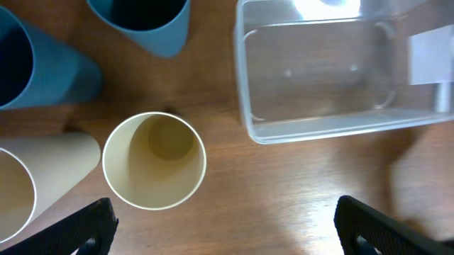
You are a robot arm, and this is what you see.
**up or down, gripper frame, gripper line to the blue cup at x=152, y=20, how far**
0.065 meters up.

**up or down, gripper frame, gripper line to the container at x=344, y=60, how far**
0.003 meters up.

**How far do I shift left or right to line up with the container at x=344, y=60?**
Roughly 0.202 meters right for the container at x=344, y=60.

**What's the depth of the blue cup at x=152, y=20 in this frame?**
It's about 0.348 meters away.

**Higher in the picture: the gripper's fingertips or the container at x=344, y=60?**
The container at x=344, y=60 is higher in the picture.

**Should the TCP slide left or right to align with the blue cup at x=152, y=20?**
Left!

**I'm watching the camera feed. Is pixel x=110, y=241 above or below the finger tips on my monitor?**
Pixel x=110, y=241 appears below the finger tips in the picture.

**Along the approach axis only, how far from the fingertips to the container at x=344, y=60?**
0.337 meters ahead.

